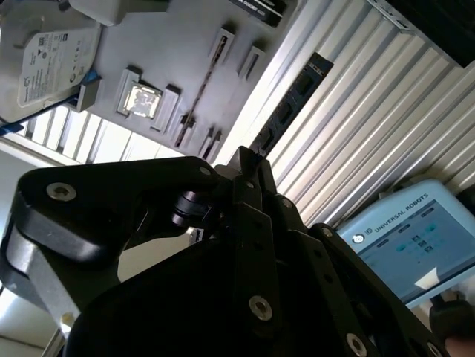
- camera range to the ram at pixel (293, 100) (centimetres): 13.8
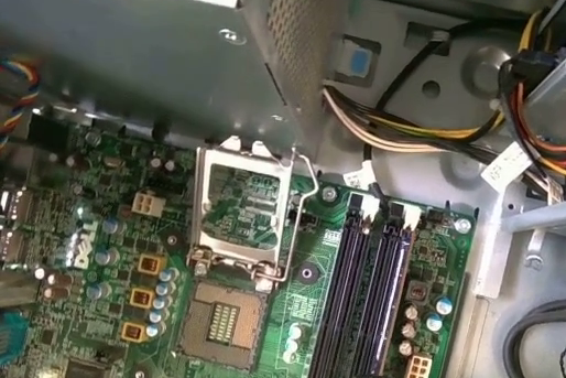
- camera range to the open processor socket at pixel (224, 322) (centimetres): 23.1
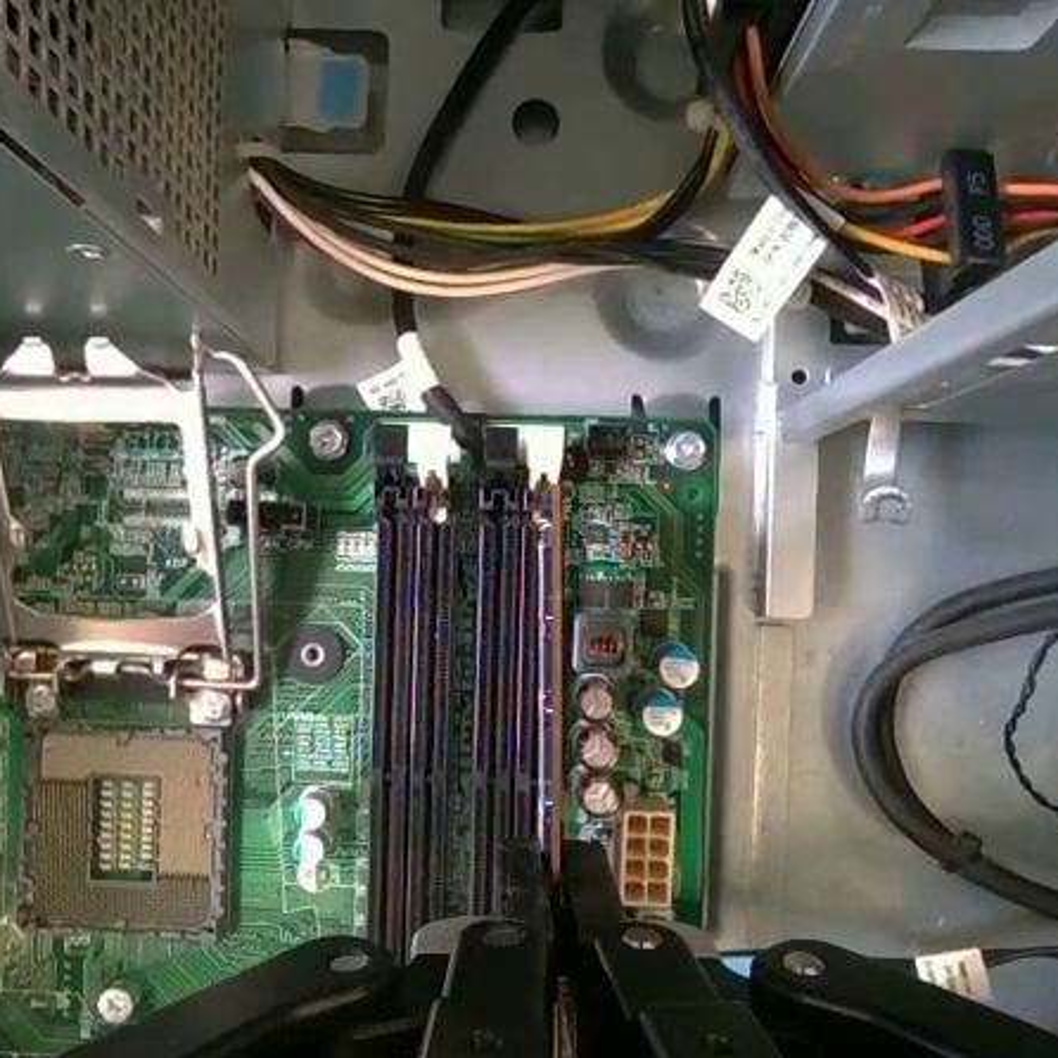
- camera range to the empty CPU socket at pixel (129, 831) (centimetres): 19.1
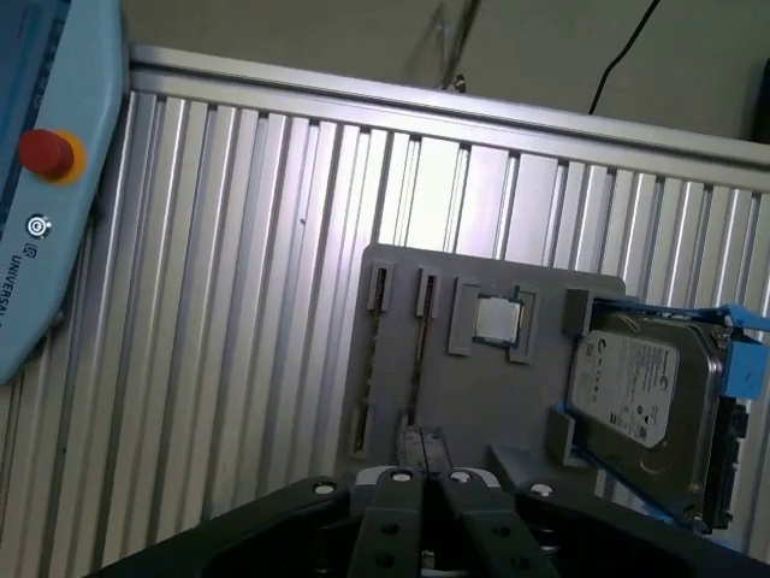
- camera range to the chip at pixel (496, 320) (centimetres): 35.7
